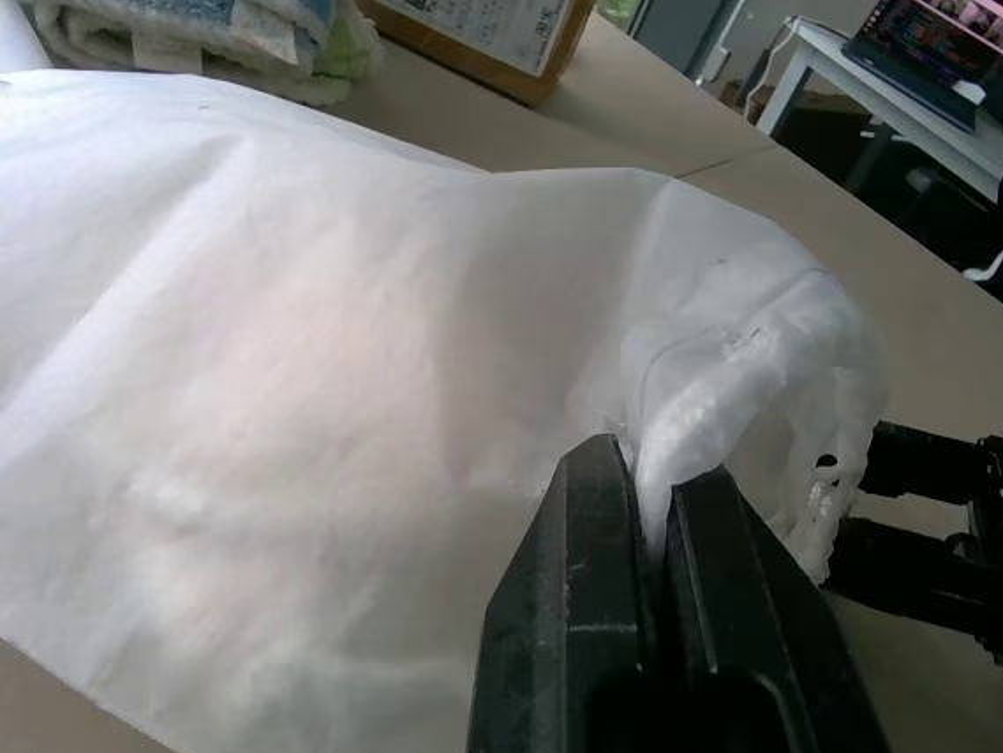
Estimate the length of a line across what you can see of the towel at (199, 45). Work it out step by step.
True size ≈ 13.6 cm
Edge pixels: (48, 45), (378, 45)
Apparent size = 378 − 48 = 330 px
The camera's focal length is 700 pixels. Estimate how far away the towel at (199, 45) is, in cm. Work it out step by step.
Depth = focal length × true size / apparent size = 700 × 13.6 / 330 = 28.8 cm
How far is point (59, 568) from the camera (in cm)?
9.7
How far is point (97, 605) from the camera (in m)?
0.096
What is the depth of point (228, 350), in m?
0.105
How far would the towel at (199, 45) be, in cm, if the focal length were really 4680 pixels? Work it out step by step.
Depth = focal length × true size / apparent size = 4680 × 13.6 / 330 = 192.9 cm
